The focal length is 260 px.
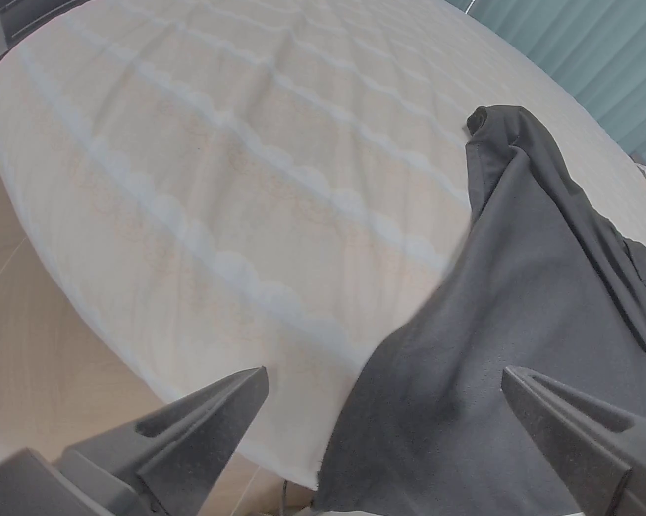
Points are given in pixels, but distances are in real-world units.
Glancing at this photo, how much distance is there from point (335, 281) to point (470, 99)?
32.4 cm

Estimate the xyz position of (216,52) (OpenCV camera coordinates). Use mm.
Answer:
(-110, -187, 197)

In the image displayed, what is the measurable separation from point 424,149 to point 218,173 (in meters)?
0.165

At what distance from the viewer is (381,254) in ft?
0.501

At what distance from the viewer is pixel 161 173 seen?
0.477 feet

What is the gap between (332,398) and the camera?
0.394 feet

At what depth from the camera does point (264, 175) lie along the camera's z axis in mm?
160

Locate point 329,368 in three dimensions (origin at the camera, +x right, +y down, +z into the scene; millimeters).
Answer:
(2, 55, 125)

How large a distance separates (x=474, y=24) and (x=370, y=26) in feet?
2.516

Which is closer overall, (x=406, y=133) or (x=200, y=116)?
(x=200, y=116)

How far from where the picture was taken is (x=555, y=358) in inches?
5.31

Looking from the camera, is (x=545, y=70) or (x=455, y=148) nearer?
(x=455, y=148)

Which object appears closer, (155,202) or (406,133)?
(155,202)

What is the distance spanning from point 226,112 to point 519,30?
1639 millimetres

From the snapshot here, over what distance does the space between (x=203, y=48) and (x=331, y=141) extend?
16.9cm

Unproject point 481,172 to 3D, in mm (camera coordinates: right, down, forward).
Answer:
(144, -80, 200)

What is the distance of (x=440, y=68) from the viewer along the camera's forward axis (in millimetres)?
291

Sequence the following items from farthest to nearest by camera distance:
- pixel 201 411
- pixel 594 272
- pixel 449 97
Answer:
1. pixel 449 97
2. pixel 594 272
3. pixel 201 411

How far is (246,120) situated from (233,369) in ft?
0.527

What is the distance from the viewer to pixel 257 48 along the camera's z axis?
0.209 metres

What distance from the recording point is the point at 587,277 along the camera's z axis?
175 mm

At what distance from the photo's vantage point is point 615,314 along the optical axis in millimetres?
170

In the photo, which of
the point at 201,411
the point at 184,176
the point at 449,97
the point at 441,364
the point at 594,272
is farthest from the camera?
the point at 449,97
